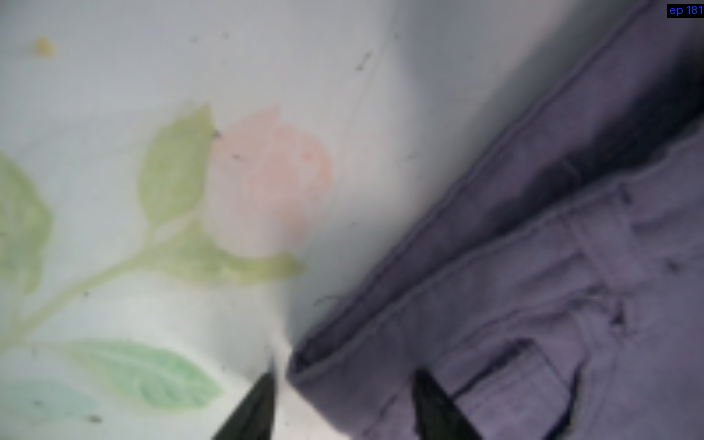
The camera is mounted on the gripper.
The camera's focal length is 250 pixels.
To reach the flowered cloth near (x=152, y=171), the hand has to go left.
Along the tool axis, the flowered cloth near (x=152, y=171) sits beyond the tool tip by 15 millimetres.
